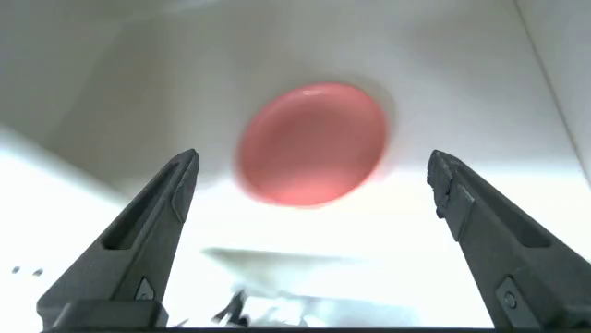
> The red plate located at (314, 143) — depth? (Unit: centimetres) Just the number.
32.9
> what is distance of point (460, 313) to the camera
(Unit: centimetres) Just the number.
23.1
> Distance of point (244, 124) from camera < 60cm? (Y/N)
Y
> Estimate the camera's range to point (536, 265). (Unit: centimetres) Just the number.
6.8
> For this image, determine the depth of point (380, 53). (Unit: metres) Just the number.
0.360
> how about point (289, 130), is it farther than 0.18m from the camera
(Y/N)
Y
